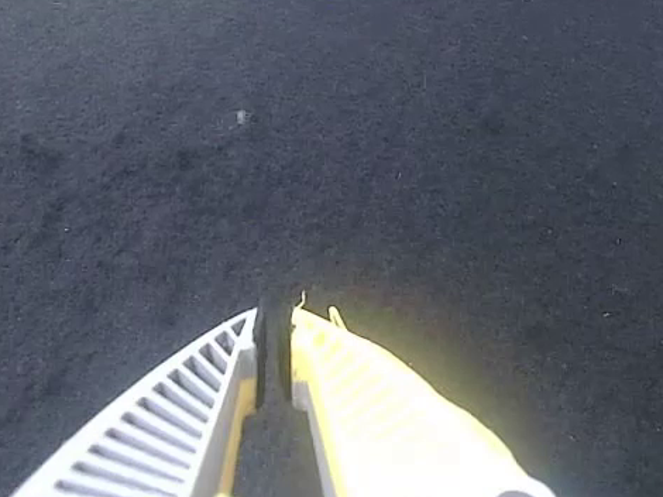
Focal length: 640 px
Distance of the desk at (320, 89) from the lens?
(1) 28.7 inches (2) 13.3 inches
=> 2
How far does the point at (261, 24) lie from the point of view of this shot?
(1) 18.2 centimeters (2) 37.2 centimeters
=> 2
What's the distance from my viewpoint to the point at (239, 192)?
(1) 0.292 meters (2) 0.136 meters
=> 1
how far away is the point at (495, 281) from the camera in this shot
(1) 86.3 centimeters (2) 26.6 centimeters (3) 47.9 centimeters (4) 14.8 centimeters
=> 2
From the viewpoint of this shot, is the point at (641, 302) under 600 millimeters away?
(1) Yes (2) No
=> 1
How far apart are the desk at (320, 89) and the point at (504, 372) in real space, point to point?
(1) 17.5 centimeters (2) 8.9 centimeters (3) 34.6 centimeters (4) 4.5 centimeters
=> 1
